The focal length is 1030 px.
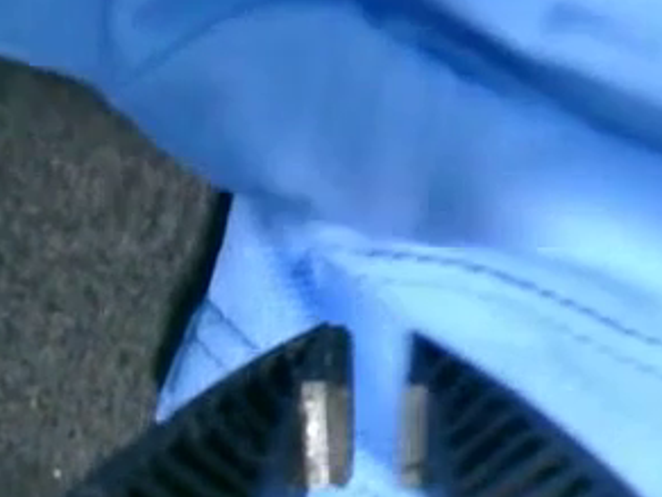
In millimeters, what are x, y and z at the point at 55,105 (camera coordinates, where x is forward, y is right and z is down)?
(152, -40, -21)

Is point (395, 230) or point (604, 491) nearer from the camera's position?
point (604, 491)

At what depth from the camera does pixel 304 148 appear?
13.7 cm

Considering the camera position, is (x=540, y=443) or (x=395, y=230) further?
(x=395, y=230)

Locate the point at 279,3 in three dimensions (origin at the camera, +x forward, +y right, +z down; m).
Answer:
(0.132, -0.007, -0.032)

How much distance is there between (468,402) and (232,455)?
27mm

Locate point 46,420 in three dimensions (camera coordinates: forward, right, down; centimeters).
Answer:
(16.9, -4.5, 2.7)

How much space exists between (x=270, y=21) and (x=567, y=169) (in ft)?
0.142

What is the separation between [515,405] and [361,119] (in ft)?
0.143

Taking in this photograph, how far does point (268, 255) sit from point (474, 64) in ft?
0.128

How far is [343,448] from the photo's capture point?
0.124 m

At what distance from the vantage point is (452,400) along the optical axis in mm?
117

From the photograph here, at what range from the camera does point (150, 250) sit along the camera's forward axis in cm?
15.9

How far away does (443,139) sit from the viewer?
13.4 centimetres

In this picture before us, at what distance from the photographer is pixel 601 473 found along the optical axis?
10.1cm

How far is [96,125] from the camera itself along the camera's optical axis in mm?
153

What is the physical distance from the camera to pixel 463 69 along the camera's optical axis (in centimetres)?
13.4

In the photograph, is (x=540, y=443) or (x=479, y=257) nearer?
(x=540, y=443)

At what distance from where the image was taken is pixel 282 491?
0.371 feet

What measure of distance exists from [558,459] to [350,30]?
0.198 ft
